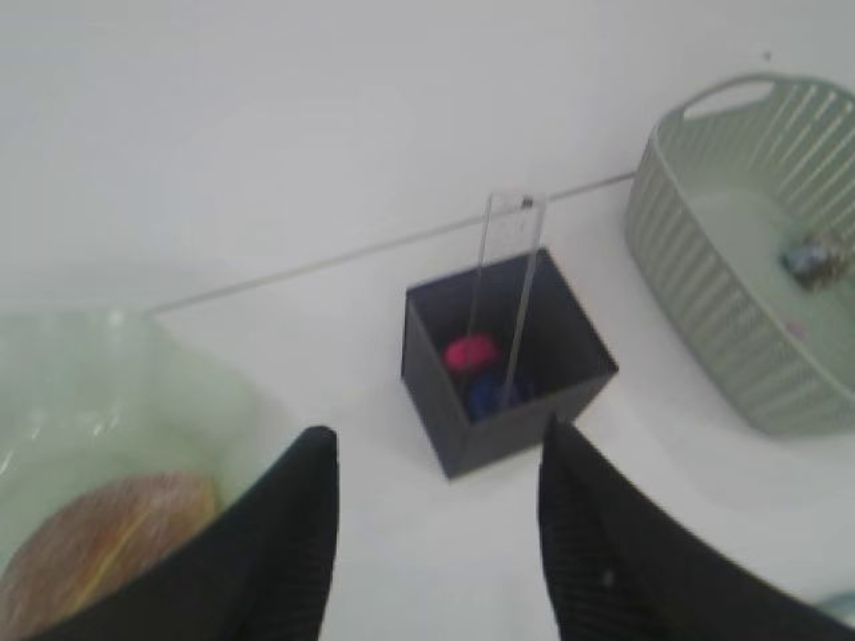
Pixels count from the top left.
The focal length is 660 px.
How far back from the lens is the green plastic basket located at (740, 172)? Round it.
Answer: It's 18in away.
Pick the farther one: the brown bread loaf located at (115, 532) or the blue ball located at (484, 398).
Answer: The blue ball is further away.
